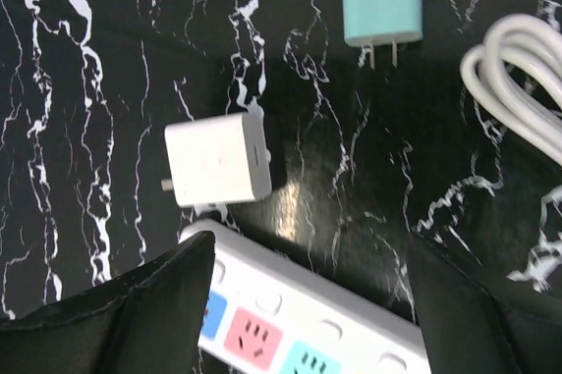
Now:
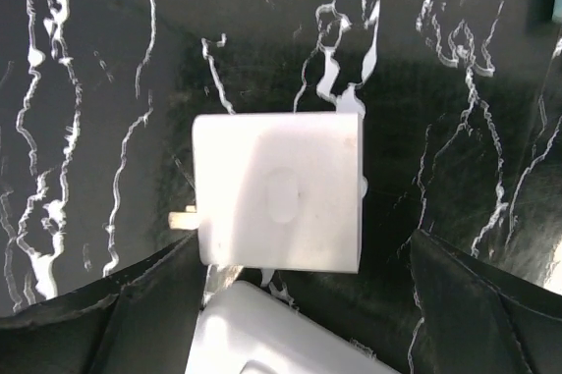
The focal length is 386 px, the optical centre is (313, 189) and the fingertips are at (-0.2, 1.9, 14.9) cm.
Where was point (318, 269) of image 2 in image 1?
[237, 200]
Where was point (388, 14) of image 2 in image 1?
[268, 54]
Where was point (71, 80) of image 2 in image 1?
[107, 112]
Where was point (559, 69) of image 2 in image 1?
[364, 73]
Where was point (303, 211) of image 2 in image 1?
[223, 170]
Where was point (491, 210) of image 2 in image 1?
[340, 161]
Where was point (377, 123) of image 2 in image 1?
[272, 116]
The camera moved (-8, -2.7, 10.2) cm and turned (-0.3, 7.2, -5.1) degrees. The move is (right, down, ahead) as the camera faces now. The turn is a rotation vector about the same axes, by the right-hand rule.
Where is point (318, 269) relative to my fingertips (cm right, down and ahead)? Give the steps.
Same point in image 1: (237, 200)
Lens distortion: small
Corrected for the turn = (237, 200) rotated by (0.3, -7.2, 5.1) degrees = (185, 189)
Disparity in x = 185 - 318 = -133 px
Pixels from centre = 185 - 313 = -128 px
Depth = (focal length × move right - pixels from centre × move ahead) / disparity = (386 × (-8) - (-128) × 10.2) / (-133) = (-3088 - (-1305.6)) / (-133) = -1782.4 / (-133) = 13.4 cm
Right of the camera = (x - centre x) × depth / focal length = (318 - 313) × 13.4 / 386 = 0.2 cm
Down from the camera = (y - centre y) × depth / focal length = (269 - 189) × 13.4 / 386 = 2.8 cm
From the fingertips = (right, down, depth) - fingertips = (0.2, 2.8, 13.4) - (-0.2, 1.9, 14.9) = (0.4, 0.9, -1.5) cm
Between the fingers? yes
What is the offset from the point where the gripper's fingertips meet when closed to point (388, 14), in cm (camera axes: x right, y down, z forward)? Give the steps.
Same point in image 1: (268, 54)
Lens distortion: small
Corrected for the turn = (268, 54) rotated by (0.3, -7.2, 5.1) degrees = (230, 43)
Disparity in x = 230 - 388 = -158 px
Pixels from centre = 230 - 313 = -83 px
Depth = (focal length × move right - pixels from centre × move ahead) / disparity = (386 × (-8) - (-83) × 10.2) / (-158) = (-3088 - (-846.6)) / (-158) = -2241.4 / (-158) = 14.2 cm
Right of the camera = (x - centre x) × depth / focal length = (388 - 313) × 14.2 / 386 = 2.8 cm
Down from the camera = (y - centre y) × depth / focal length = (14 - 189) × 14.2 / 386 = -6.4 cm
From the fingertips = (right, down, depth) - fingertips = (2.8, -6.4, 14.2) - (-0.2, 1.9, 14.9) = (3.0, -8.3, -0.7) cm
Between the fingers? no
